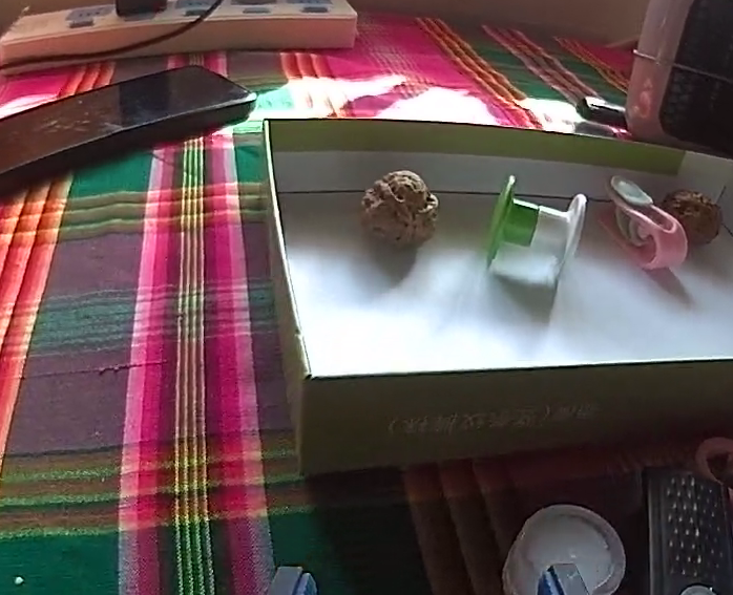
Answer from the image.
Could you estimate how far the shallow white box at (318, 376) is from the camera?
About 14 cm.

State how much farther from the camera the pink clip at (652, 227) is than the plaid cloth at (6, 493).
My estimate is 10 cm.

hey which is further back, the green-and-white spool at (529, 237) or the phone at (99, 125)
The phone is deeper.

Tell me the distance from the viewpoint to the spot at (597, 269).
Looks like 26 cm.

